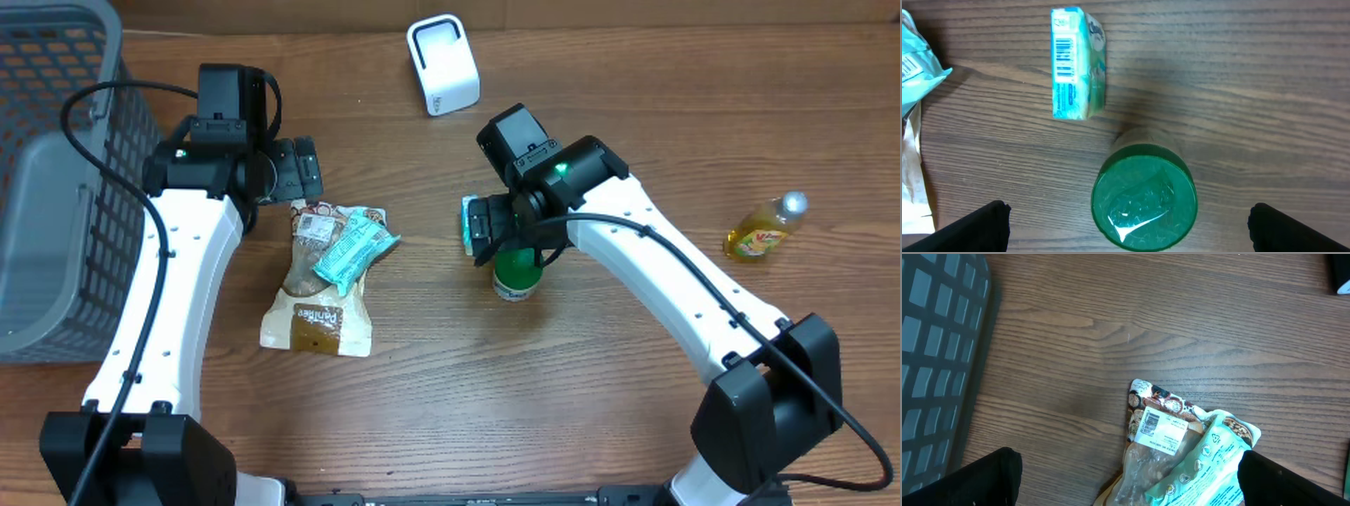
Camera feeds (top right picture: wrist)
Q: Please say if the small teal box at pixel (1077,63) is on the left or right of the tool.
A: The answer is left.
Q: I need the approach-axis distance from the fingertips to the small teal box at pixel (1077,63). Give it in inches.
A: 3.6 in forward.
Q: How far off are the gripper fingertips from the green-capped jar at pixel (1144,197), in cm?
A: approx 4.8 cm
